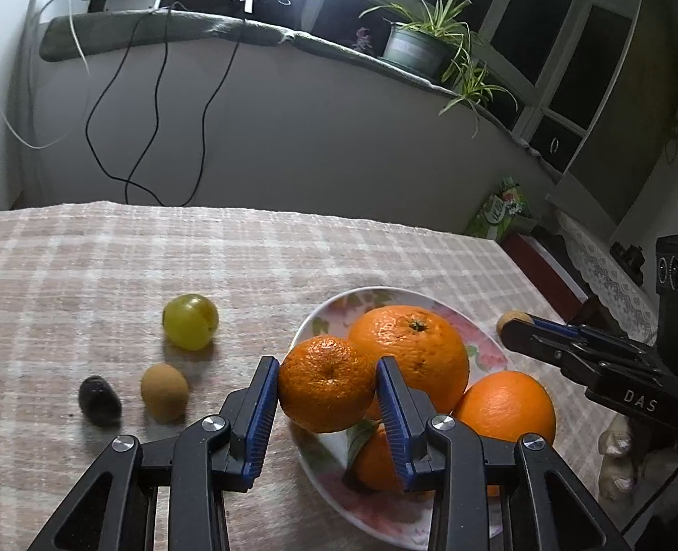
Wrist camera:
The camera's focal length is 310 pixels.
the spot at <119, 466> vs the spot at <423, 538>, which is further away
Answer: the spot at <423, 538>
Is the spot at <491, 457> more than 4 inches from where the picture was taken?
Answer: no
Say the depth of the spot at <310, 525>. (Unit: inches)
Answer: 4.5 inches
